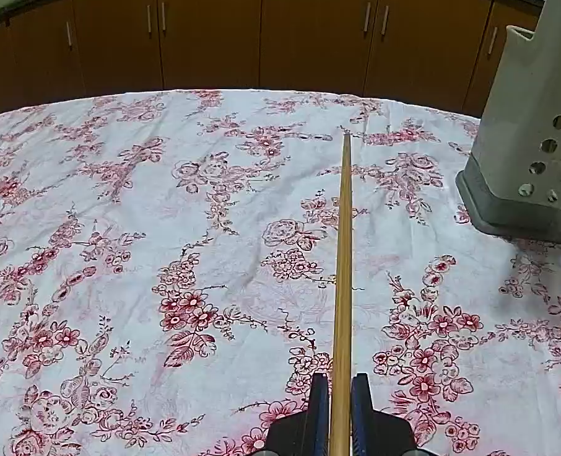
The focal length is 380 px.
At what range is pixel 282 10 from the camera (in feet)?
3.808

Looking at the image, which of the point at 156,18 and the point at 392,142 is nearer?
the point at 392,142

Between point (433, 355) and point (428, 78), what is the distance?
4.398ft

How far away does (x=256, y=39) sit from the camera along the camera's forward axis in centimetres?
124.4

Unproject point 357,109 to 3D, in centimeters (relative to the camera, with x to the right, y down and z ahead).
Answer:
(5.8, -9.6, 29.2)

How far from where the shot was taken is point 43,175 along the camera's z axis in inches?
9.20

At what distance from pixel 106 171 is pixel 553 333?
0.268 m

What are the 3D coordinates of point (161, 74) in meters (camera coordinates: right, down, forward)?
(-0.474, -0.606, 1.358)

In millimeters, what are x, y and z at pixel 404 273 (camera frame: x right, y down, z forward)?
(56, 20, 165)

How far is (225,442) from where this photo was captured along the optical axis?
0.362 ft

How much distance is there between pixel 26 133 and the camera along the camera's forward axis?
0.293 meters

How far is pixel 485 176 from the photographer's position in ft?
0.614

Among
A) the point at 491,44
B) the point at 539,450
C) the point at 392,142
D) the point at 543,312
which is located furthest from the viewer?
the point at 491,44

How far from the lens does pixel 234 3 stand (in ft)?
3.793

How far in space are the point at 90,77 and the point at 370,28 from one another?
1101 mm

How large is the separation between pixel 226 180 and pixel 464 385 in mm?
162

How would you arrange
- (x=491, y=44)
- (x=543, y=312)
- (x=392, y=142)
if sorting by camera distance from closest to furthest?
(x=543, y=312)
(x=392, y=142)
(x=491, y=44)

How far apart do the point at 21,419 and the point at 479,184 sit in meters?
0.249

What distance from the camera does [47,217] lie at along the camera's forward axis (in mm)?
198

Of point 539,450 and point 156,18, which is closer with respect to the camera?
point 539,450

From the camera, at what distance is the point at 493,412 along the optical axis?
11.3 cm

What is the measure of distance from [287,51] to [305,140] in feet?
3.799

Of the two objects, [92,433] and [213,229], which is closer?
[92,433]
